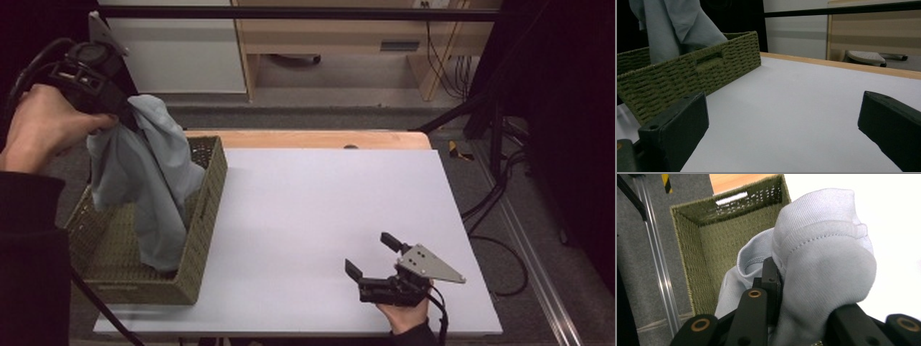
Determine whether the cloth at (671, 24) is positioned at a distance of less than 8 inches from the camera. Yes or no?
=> no
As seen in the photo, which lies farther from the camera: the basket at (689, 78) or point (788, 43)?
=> point (788, 43)
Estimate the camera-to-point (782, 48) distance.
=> approximately 70.7 inches
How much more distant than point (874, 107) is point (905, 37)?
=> approximately 40.9 inches
